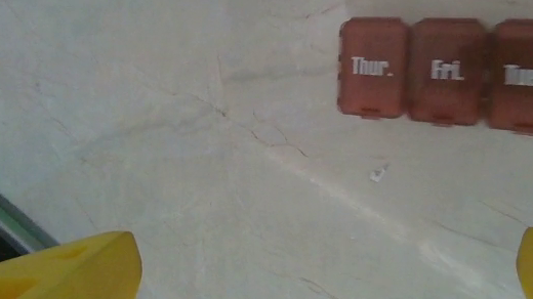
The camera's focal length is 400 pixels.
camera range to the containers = 147 mm
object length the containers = 40 mm
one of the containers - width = 28 mm
